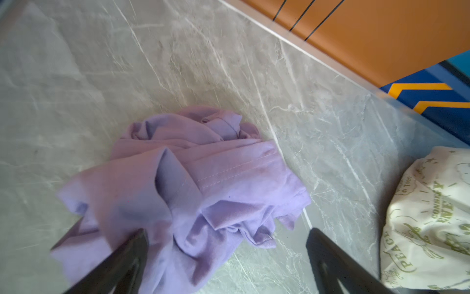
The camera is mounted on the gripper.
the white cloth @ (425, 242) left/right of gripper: right
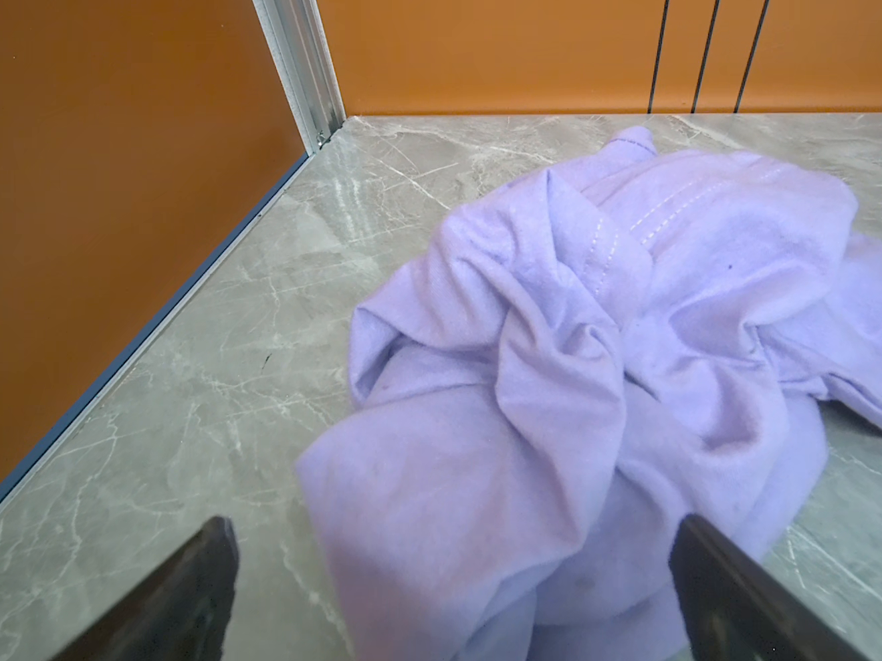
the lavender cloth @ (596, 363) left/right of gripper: right
